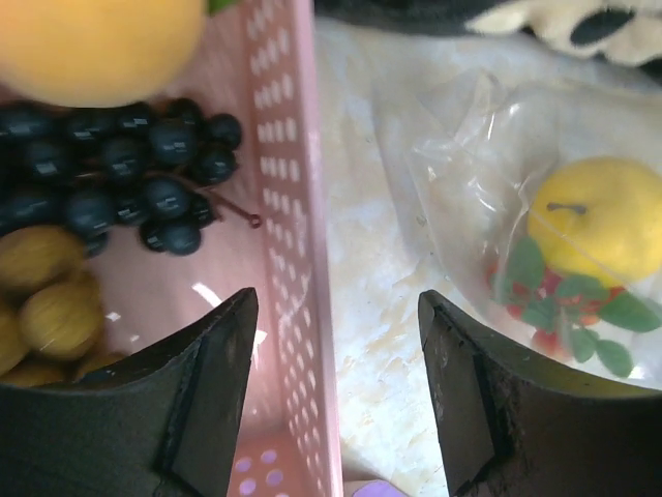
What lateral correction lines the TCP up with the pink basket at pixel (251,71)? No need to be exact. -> Left: 42 mm
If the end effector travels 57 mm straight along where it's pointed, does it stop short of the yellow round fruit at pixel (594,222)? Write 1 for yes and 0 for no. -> 1
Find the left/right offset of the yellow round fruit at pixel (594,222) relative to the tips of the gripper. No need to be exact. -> Right: 150 mm
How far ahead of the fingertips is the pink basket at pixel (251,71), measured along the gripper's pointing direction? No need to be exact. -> 106 mm
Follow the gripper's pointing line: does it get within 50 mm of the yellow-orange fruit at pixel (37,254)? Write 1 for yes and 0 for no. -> 0
